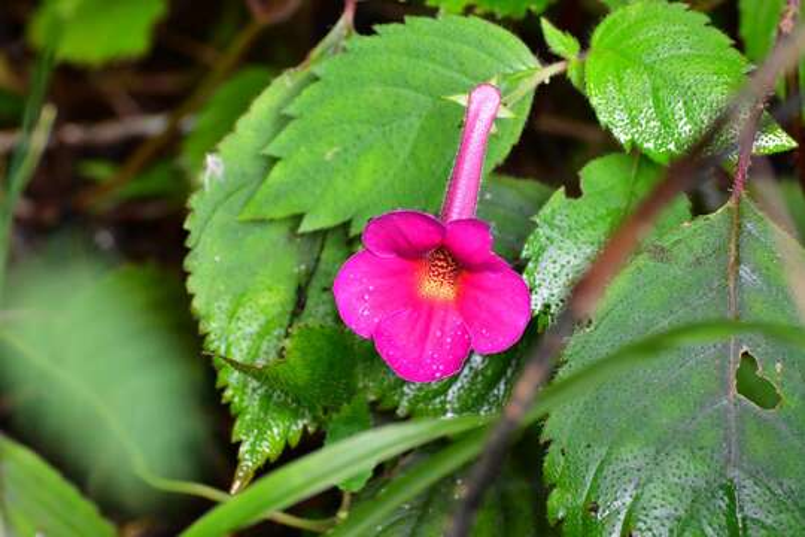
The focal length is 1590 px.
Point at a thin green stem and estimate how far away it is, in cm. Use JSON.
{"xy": [534, 81], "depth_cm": 29.9}
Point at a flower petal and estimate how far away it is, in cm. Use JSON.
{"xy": [424, 342], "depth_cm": 27.7}
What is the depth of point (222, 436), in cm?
38.2
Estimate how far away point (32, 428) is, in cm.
39.2
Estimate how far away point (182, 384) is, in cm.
37.5
